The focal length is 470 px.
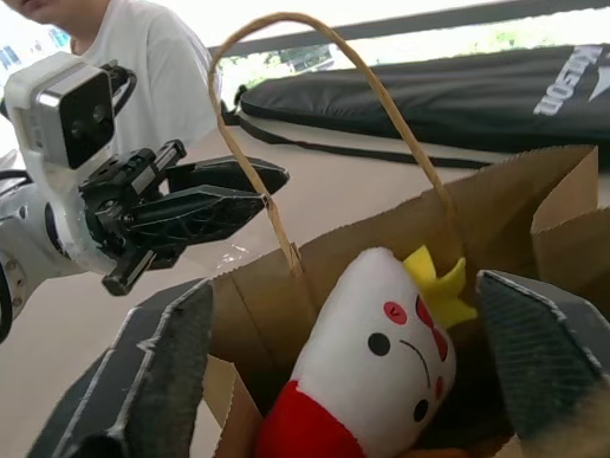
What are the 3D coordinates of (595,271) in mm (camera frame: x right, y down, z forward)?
(119, 17, 190)

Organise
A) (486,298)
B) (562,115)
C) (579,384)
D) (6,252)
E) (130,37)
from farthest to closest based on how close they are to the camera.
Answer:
(130,37)
(562,115)
(6,252)
(486,298)
(579,384)

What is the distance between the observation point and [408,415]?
0.633 ft

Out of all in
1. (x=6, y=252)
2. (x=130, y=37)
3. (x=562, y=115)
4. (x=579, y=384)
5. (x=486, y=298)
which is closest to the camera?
(x=579, y=384)

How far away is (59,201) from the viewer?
252 mm

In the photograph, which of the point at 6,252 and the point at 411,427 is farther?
the point at 6,252

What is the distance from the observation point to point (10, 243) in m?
0.270

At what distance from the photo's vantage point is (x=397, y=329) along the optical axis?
0.201 m

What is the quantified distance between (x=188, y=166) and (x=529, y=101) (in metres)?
0.355

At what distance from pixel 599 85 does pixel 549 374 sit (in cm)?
46.0

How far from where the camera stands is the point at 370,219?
235mm

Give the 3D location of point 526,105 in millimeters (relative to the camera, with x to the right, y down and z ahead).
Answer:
(221, -123, 467)

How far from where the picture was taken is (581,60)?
0.471 meters

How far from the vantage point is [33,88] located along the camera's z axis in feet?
0.719

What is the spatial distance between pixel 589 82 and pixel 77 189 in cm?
45.6

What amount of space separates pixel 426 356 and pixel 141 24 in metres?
0.843

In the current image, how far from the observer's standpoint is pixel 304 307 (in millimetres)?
237

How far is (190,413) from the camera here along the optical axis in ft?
0.265

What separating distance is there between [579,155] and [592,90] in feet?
0.958

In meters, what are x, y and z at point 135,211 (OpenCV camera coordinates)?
(-0.095, -0.010, 0.261)

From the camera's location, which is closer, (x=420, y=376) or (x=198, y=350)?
(x=198, y=350)

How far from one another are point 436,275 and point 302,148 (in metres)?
0.419

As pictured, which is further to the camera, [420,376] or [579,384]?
[420,376]
